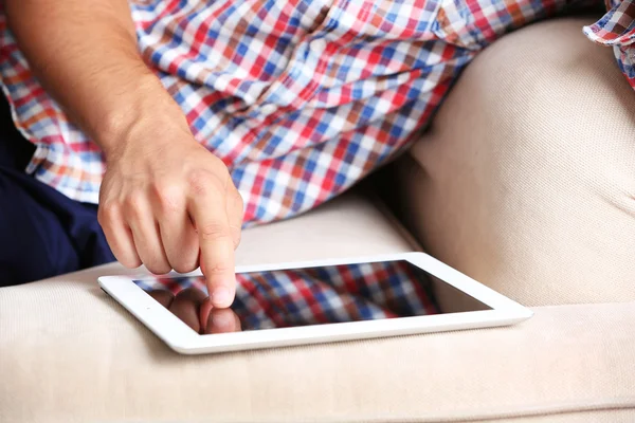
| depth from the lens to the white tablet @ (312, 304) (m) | 0.80 |
